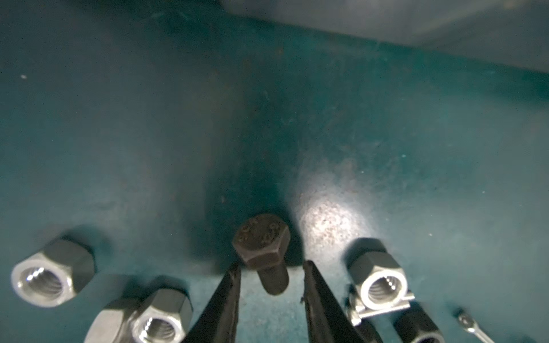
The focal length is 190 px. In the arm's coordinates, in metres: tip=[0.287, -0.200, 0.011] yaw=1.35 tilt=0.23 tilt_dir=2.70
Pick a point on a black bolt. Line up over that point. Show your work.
Black bolt: pixel (263, 243)
Going straight down, the gripper lands at: (269, 276)
Error right in the picture ≈ -0.003 m
Error up in the picture ≈ 0.026 m
Picture right, in the arm's axes = (cos(yaw), sin(yaw)) = (cos(1.35), sin(1.35)) = (0.219, 0.976)
Picture up, in the arm's axes = (-sin(yaw), cos(yaw)) = (-0.976, 0.219)
Move = error right × picture right + error up × picture up = -0.003 × (0.219, 0.976) + 0.026 × (-0.976, 0.219) = (-0.026, 0.003) m
New position = tip + move = (0.287, -0.200) + (-0.026, 0.003) = (0.261, -0.197) m
Length of the move = √((-0.026)² + 0.003²) = 0.026 m
Lined up before moving (within 0.02 m)? 0.026 ≥ 0.02, so no
